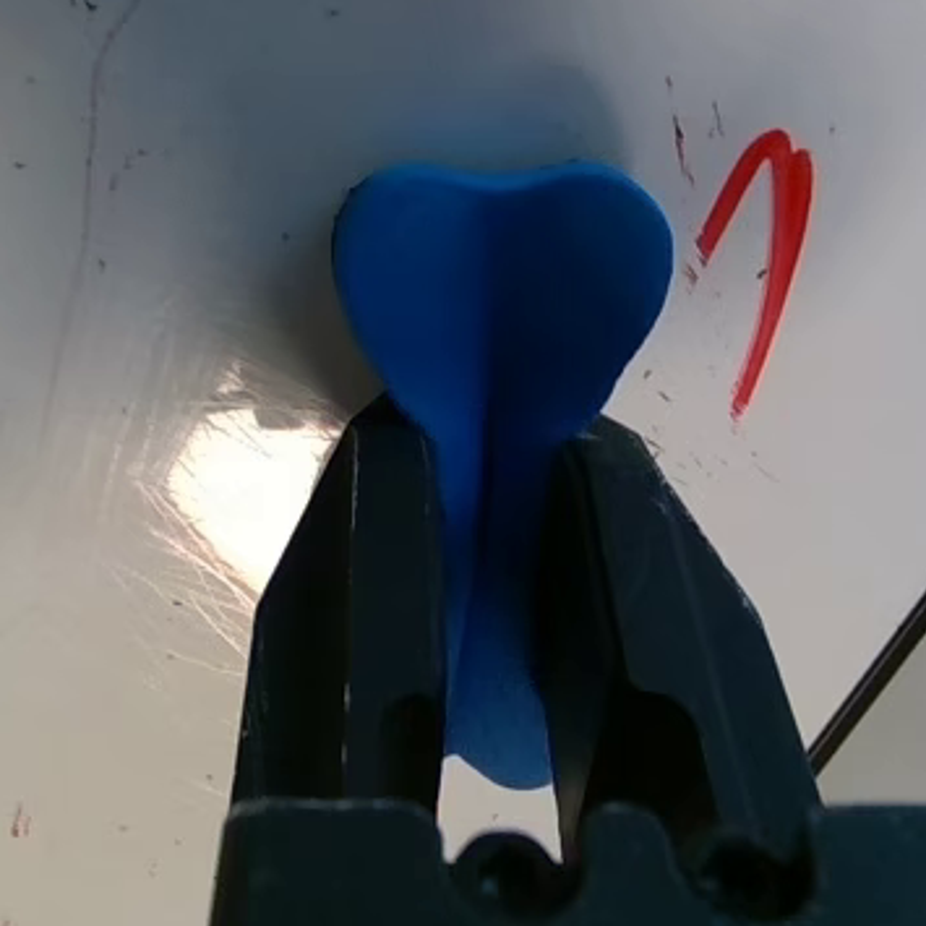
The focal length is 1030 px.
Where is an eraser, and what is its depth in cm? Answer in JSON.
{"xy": [502, 322], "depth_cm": 10.7}
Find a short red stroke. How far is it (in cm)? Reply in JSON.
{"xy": [786, 249], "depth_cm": 12.6}
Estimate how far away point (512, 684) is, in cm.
11.4
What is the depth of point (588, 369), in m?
0.11
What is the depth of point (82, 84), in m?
0.11
